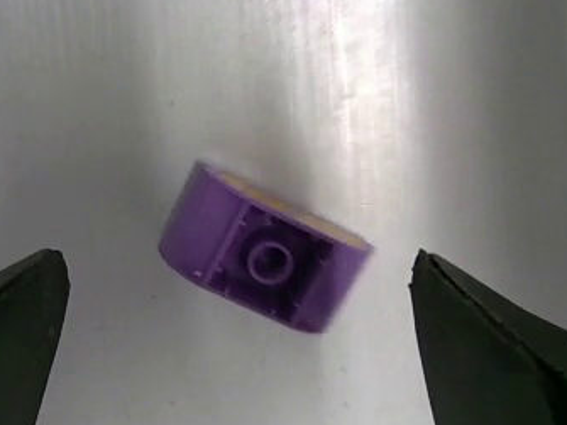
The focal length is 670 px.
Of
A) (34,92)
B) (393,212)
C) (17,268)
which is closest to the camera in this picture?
(17,268)

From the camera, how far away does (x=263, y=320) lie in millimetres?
233

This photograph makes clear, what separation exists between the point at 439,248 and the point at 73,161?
12.7 centimetres

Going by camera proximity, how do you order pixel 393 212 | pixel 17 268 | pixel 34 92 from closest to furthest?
1. pixel 17 268
2. pixel 34 92
3. pixel 393 212

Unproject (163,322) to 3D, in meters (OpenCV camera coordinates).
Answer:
(-0.042, 0.038, 0.229)

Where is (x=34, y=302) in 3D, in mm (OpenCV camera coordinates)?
(-50, 18, 132)

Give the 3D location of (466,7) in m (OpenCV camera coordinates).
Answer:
(0.058, -0.065, 0.211)

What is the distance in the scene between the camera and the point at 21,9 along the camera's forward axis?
19.8 cm

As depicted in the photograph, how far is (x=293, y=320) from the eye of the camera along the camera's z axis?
0.692ft

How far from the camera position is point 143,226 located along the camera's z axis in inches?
8.65

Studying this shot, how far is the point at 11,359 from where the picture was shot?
0.391 ft

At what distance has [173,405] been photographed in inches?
9.38

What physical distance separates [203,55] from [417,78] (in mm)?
69

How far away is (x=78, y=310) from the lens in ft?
0.74

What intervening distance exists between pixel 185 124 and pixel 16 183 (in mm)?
58

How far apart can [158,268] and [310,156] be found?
0.208ft

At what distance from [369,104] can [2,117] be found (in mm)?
117

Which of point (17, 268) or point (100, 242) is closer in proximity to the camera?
point (17, 268)

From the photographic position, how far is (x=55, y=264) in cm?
14.7

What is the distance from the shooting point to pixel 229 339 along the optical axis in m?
0.23

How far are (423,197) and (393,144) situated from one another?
0.070 feet

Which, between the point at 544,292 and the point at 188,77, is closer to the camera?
the point at 188,77

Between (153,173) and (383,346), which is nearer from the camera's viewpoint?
(153,173)
